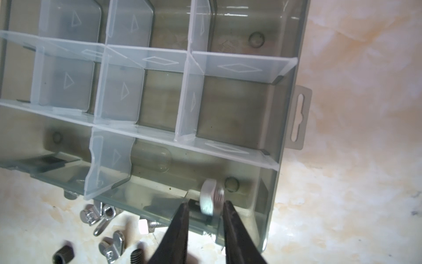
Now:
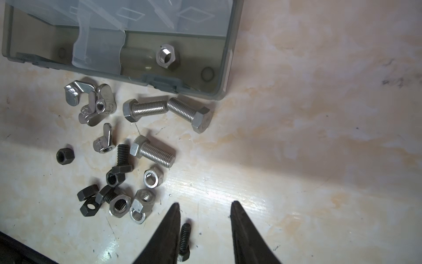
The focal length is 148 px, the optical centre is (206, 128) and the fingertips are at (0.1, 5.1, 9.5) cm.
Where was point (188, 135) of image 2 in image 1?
[212, 245]
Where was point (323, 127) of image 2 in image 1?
[356, 251]
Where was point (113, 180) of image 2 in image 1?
out of view
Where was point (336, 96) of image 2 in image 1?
[368, 221]
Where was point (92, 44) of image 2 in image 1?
[104, 166]
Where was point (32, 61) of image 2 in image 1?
[28, 173]
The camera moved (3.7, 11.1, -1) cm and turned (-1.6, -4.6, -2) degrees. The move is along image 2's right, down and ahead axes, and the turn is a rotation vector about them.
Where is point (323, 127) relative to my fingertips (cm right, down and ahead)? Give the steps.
Match in image 1: (356, 251)
Lens distortion: small
With the camera's turn undone = (356, 251) rotated by (1.6, 4.6, 2) degrees = (373, 260)
Shift in y = 260 − 127 = 133 px
Pixels from centre = 260 − 128 = 132 px
Depth = (focal length × move down − pixels from centre × move ahead) / shift = (148 × 11.1 − 132 × (-1)) / 133 = (1642.8 − (-132)) / 133 = 1774.8 / 133 = 13.3 cm
Right of the camera = (x − centre x) × depth / focal length = (323 − 206) × 13.3 / 148 = 10.5 cm
Down from the camera = (y − centre y) × depth / focal length = (127 − 128) × 13.3 / 148 = -0.1 cm
Offset = (right, down, depth) − fingertips = (10.5, -0.1, 13.3) − (0.1, 5.1, 9.5) = (10.4, -5.2, 3.8) cm
Between the fingers? no
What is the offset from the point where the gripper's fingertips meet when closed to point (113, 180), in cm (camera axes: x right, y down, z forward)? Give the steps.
Match in image 1: out of view, so can't triangulate
Depth ≈ 20.3 cm
Right of the camera ≈ -12.8 cm
Down from the camera ≈ 6.6 cm
Offset = (right, down, depth) − fingertips = (-12.8, 6.6, 20.3) − (0.1, 5.1, 9.5) = (-12.9, 1.5, 10.8) cm
Between the fingers? no
